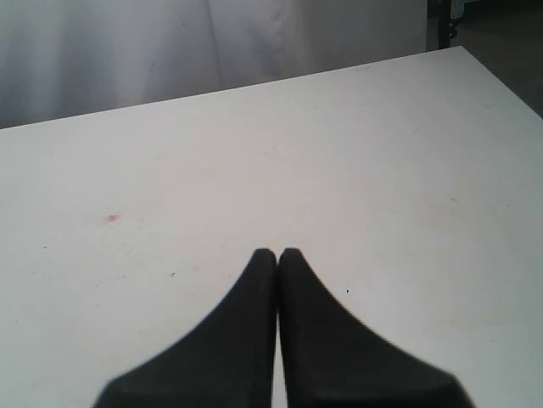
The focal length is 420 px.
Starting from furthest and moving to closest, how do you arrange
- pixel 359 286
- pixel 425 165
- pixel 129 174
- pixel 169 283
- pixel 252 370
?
1. pixel 129 174
2. pixel 425 165
3. pixel 169 283
4. pixel 359 286
5. pixel 252 370

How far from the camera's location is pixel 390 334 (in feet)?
0.950

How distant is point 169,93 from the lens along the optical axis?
830mm

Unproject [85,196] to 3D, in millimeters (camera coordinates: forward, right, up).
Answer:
(496, -218, -11)

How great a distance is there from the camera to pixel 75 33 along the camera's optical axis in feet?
2.547

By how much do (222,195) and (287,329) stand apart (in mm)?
370

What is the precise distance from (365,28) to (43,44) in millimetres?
605

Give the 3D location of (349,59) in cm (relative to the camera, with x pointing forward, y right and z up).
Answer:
(83.1, 15.6, 25.3)

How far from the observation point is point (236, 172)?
479 millimetres

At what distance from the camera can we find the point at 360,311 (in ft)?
1.010

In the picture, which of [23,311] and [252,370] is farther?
[23,311]

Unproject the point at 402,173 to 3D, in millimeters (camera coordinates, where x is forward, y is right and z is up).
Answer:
(424, 134, 13)

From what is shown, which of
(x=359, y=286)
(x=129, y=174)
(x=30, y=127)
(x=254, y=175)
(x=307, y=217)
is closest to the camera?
(x=359, y=286)

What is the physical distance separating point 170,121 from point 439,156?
37.4 centimetres

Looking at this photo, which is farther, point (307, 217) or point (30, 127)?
point (30, 127)

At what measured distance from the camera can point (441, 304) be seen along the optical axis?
30.0cm

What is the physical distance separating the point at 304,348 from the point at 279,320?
0.040 meters

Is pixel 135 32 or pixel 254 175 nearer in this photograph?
pixel 254 175

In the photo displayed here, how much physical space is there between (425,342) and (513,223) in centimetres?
14.0

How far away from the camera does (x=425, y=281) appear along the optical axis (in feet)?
1.043

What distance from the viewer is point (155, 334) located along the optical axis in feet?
1.063

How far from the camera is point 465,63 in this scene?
59.4 centimetres

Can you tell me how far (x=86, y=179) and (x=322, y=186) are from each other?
0.979ft
